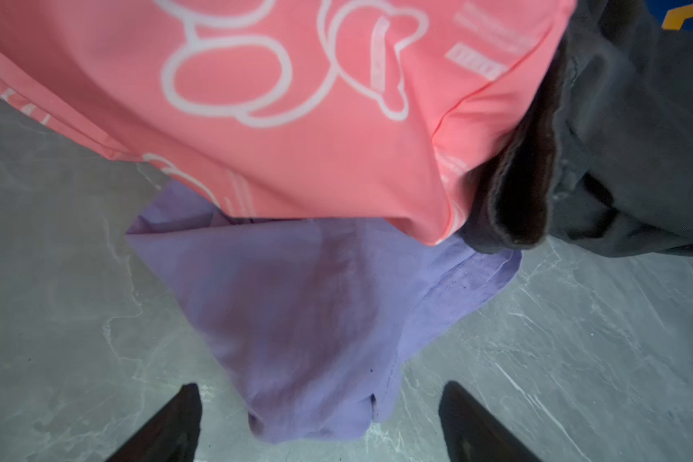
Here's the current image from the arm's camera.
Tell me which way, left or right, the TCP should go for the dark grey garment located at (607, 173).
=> right
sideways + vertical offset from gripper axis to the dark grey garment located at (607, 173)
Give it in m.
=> 0.247 right and 0.031 up
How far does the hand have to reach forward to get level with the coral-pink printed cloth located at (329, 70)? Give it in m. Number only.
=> 0.024
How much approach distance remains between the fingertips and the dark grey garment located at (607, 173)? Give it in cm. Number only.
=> 17.2
